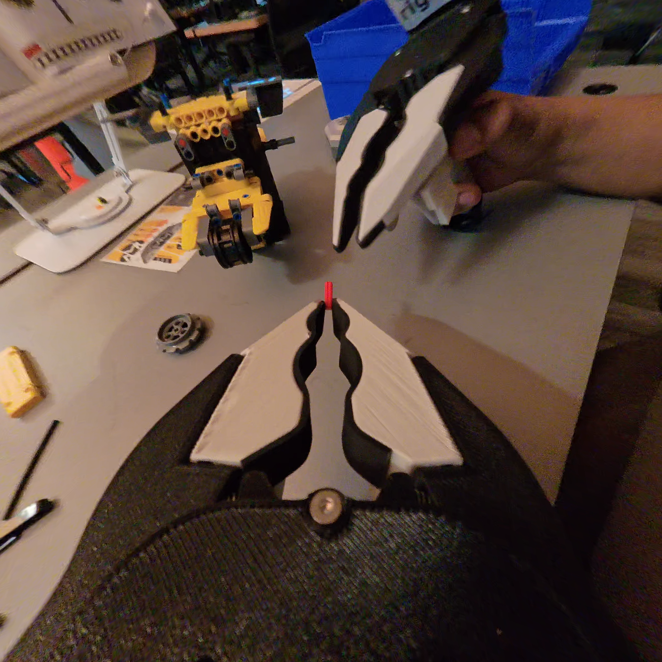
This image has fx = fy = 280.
Which one is farther, camera-wise: the spot at pixel column 440, row 515 or the spot at pixel column 310, row 271?
spot at pixel column 310, row 271

Which one is farther, camera-wise: the spot at pixel column 505, row 181 or the spot at pixel column 407, row 395?
spot at pixel column 505, row 181

Which one is farther, camera-wise: the spot at pixel column 635, row 224 or the spot at pixel column 65, row 348?
spot at pixel column 635, row 224

what is distance of the spot at pixel column 649, row 538 to the camera
I need it in inches. Leave out the unit.
4.4

How far apart, point to point, are the spot at pixel column 65, row 348 and the spot at pixel column 649, row 538 (inches)? Leave out the unit.
16.4

